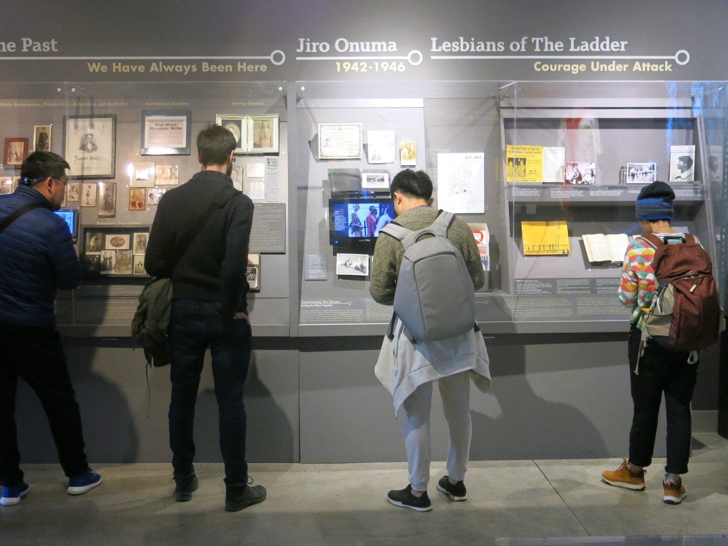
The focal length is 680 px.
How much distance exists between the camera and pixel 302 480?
148 inches

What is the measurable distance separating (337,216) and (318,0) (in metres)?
1.53

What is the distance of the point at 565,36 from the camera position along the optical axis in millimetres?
4595

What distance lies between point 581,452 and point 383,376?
1.54 meters

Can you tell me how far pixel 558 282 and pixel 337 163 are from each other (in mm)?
1510

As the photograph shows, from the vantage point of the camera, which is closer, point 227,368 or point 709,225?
point 227,368

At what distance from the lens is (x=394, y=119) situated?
4.14m

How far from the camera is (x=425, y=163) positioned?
4168 millimetres

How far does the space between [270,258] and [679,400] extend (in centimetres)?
231

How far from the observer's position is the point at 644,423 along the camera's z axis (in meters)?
3.54

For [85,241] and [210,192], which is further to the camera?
[85,241]

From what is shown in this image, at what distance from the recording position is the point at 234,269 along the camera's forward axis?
123 inches

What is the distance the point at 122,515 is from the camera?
3283 millimetres

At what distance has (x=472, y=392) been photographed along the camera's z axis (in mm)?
4060

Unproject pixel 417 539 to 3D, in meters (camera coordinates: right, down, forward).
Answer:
(0.24, 1.20, 3.06)

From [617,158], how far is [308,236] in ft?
6.69

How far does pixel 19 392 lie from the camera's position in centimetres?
390

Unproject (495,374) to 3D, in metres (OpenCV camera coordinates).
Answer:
(0.78, 0.61, 4.07)

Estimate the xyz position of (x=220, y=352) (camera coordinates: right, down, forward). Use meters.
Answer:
(-0.70, 0.39, 3.28)

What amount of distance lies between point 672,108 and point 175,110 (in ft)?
10.2

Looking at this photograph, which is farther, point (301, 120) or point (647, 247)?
point (301, 120)
